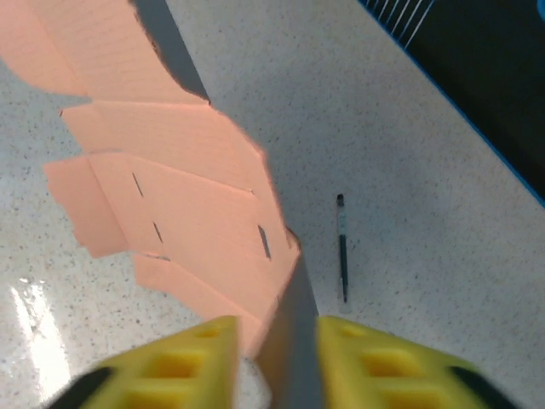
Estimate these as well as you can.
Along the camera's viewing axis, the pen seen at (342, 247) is 390 millimeters out.
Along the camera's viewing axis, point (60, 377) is 318 millimeters out.
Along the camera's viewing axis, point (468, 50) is 466 millimeters out.
